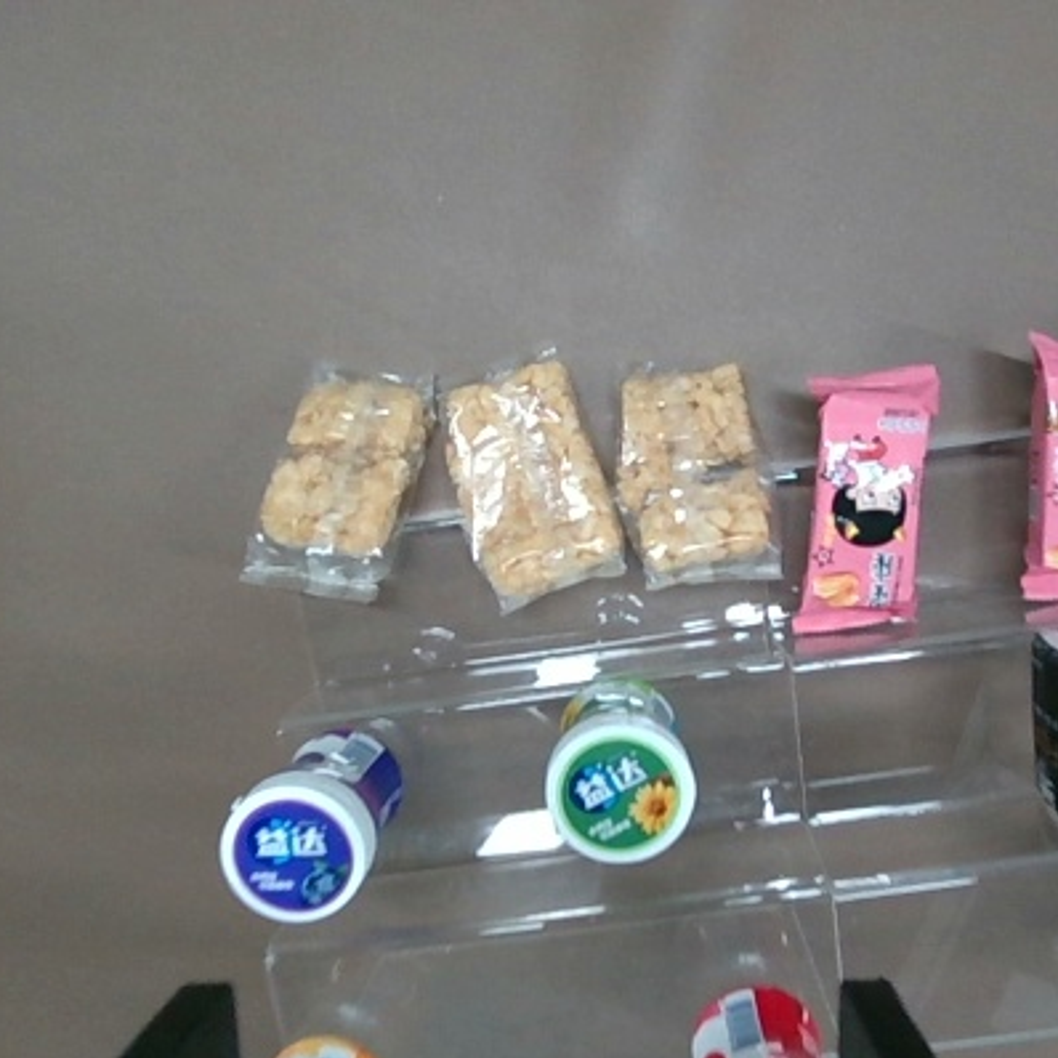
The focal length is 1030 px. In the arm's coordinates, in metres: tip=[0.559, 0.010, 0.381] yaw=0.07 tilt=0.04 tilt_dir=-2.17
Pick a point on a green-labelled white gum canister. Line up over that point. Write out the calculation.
Green-labelled white gum canister: at (620, 777)
Where the gripper would land: (615, 624)
Error right in the picture ≈ 0.006 m
Error up in the picture ≈ -0.033 m
Picture right, in the arm's axes = (cos(yaw), sin(yaw)) = (cos(0.07), sin(0.07)) = (0.998, 0.070)
Picture up, in the arm's axes = (-sin(yaw), cos(yaw)) = (-0.070, 0.998)
Move = error right × picture right + error up × picture up = 0.006 × (0.998, 0.070) + (-0.033) × (-0.070, 0.998) = (0.008, -0.033) m
New position = tip + move = (0.559, 0.010) + (0.008, -0.033) = (0.567, -0.023) m
Length of the move = √(0.008² + (-0.033)²) = 0.034 m
Lined up before the move (within 0.02 m)? 0.034 ≥ 0.02, so no
